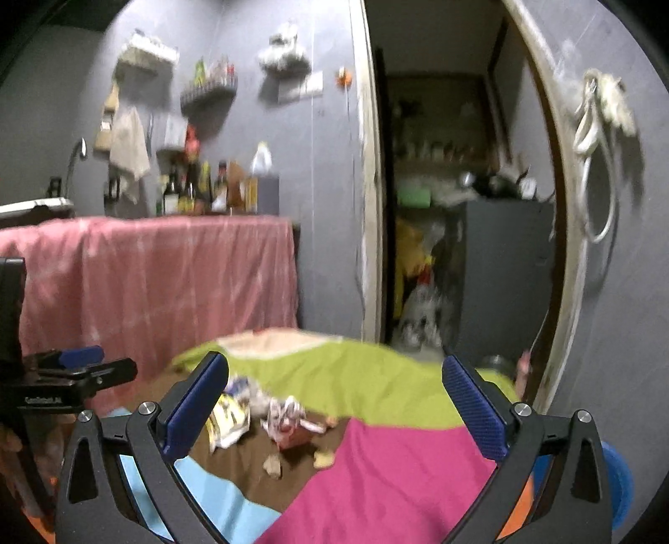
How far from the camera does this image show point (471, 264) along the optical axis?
3.238 feet

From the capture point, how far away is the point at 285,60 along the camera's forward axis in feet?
2.064

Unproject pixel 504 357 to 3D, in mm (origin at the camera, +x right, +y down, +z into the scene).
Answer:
(826, 380, 990)

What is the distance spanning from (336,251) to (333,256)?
0.060ft

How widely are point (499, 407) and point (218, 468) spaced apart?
237 millimetres

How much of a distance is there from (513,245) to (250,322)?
3.502 ft

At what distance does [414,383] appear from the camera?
0.321m

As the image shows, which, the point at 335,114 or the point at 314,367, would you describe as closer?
the point at 314,367

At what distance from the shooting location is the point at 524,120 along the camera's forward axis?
98.0 centimetres

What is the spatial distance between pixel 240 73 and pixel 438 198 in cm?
151.6

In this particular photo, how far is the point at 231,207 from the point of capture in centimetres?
72.1

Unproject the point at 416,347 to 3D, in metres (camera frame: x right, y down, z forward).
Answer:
(0.503, 0.407, 1.439)

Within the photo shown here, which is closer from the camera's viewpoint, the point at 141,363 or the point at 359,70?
the point at 141,363

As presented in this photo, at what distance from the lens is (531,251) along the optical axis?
891mm

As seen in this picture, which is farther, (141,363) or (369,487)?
(141,363)

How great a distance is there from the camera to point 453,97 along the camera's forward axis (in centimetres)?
156.1

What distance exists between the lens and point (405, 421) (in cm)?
24.9
